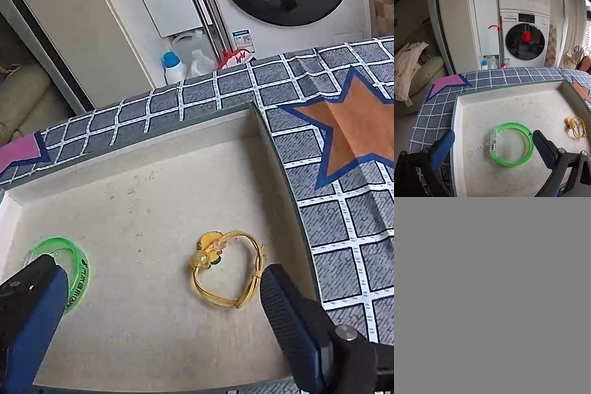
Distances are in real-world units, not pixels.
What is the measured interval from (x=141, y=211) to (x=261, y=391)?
0.566 ft

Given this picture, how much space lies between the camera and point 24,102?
0.87m

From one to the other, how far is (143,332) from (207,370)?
0.172 feet

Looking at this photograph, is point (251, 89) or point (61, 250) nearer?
point (61, 250)

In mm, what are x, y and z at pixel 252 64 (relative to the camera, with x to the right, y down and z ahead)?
(69, -157, 348)

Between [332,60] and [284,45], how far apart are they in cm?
93.5

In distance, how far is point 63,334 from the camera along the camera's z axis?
0.21 m

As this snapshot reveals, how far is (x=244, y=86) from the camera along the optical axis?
329 millimetres

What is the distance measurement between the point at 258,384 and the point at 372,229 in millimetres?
127

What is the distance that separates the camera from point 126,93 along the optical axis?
1.05 m

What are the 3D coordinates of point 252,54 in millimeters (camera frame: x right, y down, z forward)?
(221, -538, 1101)

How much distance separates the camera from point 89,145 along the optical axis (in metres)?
0.36

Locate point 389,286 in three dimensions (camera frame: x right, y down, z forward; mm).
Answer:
(121, 55, 164)

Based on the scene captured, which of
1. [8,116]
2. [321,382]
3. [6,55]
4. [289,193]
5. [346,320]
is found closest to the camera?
[321,382]

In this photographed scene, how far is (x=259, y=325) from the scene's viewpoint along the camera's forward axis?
17.8cm

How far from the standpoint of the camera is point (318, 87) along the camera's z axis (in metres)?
0.29

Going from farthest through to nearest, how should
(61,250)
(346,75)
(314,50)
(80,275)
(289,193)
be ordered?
(314,50)
(346,75)
(61,250)
(80,275)
(289,193)

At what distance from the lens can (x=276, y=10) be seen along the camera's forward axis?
0.98 metres

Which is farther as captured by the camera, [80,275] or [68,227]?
[68,227]

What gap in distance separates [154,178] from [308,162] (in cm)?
13.7

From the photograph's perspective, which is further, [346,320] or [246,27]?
[246,27]

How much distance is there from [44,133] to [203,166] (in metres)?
0.28

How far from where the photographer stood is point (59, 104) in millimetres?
1109
